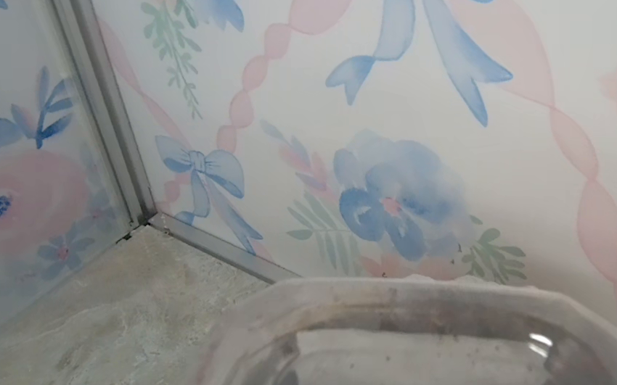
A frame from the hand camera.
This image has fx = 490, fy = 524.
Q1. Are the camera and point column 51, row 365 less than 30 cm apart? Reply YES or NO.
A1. NO

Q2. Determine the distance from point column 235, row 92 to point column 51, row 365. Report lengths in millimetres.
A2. 333 mm

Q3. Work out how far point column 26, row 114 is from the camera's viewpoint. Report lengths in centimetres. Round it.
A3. 67 cm

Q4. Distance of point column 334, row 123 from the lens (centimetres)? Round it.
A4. 49 cm

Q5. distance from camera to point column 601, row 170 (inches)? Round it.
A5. 13 in

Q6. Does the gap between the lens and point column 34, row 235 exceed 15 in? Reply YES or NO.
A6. YES

